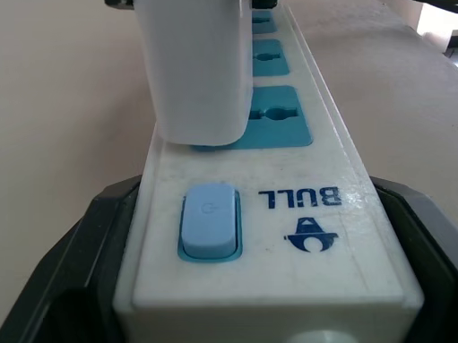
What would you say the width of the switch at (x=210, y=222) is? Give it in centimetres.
My estimate is 1.1 cm.
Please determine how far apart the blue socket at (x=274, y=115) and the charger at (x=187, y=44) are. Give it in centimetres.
~4.5 cm
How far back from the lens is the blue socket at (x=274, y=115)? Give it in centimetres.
Approximately 10.9 cm.
